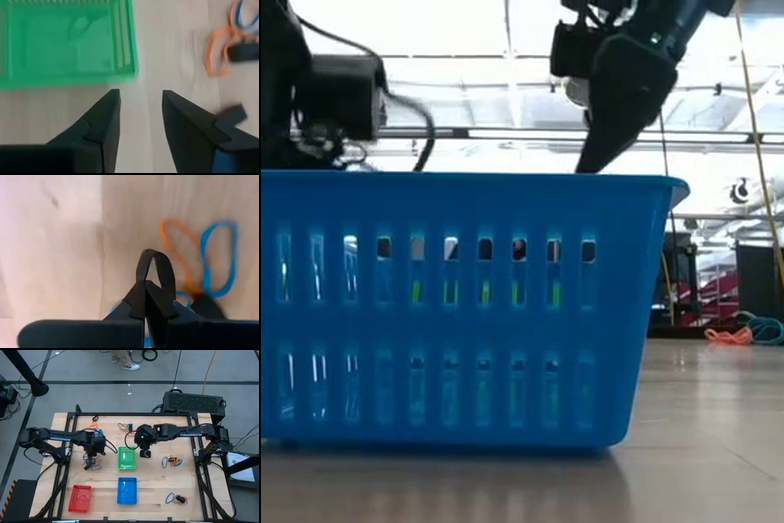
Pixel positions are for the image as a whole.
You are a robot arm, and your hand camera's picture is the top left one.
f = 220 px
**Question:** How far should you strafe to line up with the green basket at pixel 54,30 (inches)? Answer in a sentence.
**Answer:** I need to move sideways to line up with the green basket at pixel 54,30, and the move is 3.6 in to the left.

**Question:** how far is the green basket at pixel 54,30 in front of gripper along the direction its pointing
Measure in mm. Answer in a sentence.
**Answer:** The gripper's remaining advance to be level with the green basket at pixel 54,30 is 160 mm.

